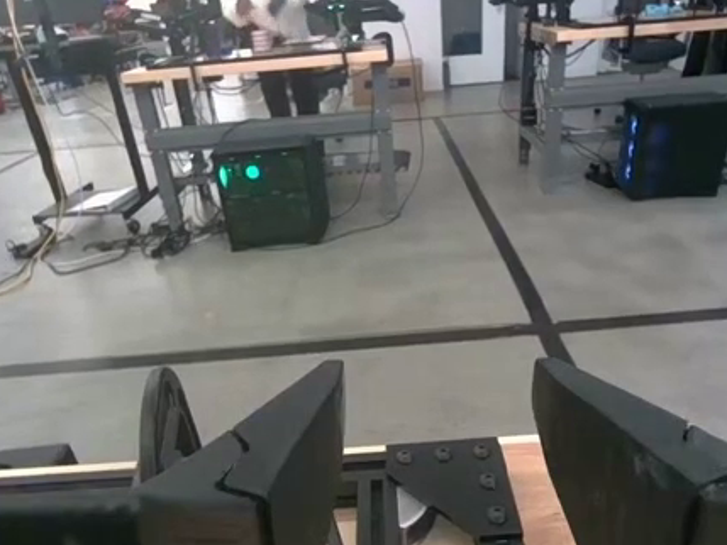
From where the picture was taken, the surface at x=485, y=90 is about 549 cm away.
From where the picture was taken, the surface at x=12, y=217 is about 321 cm away.
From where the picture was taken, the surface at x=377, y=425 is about 152 cm away.
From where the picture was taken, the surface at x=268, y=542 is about 6 cm away.
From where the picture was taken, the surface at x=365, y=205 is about 306 cm away.
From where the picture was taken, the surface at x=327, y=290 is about 224 cm away.
